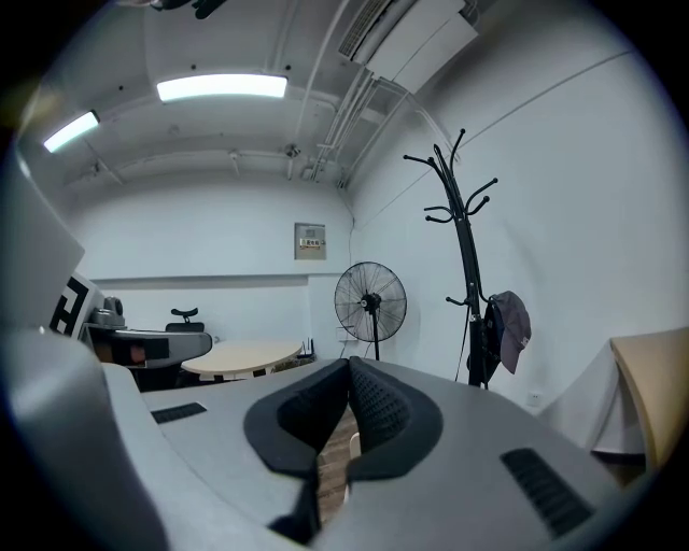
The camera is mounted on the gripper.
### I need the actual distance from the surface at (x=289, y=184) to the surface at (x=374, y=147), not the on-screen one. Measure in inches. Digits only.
62.7

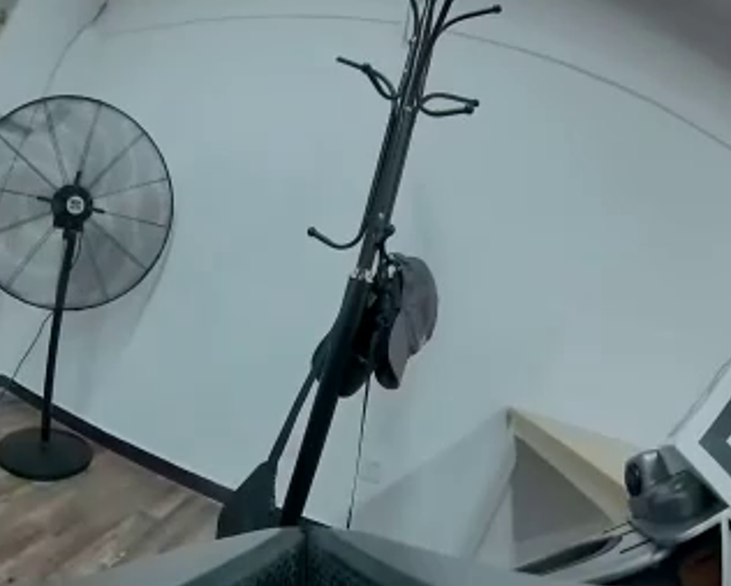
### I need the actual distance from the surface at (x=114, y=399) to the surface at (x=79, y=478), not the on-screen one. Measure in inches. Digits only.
16.8

